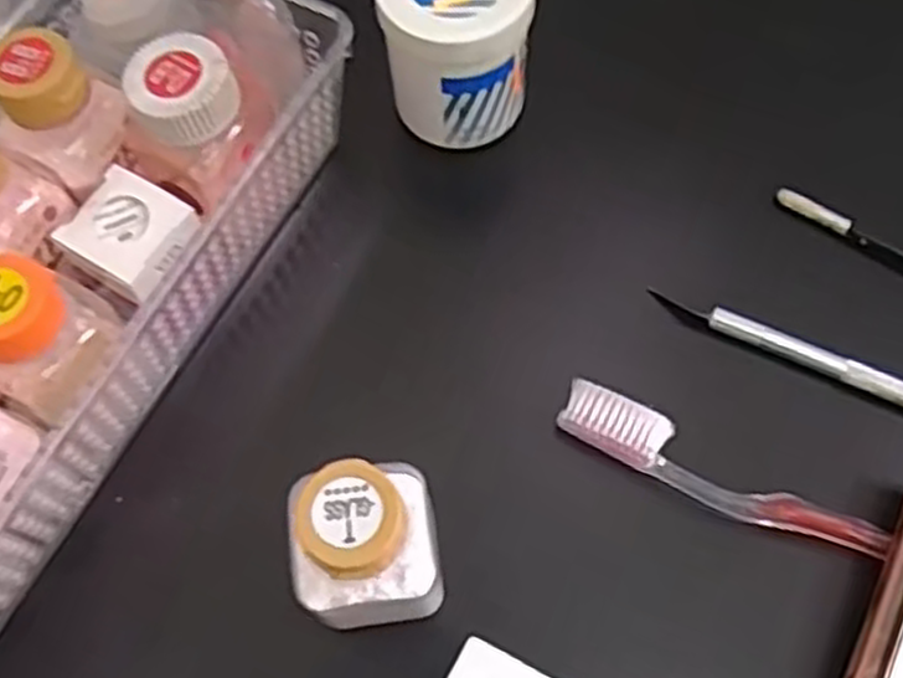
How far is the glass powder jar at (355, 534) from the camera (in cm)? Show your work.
Edges: (361, 458), (361, 628)
Actual span ~ 5.0 cm
Span in pixels = 628 - 458 = 170 px
Focal length ~ 930 px
Depth = focal length * actual span / span in pixels = 930 * 5.0 / 170 = 27.4 cm
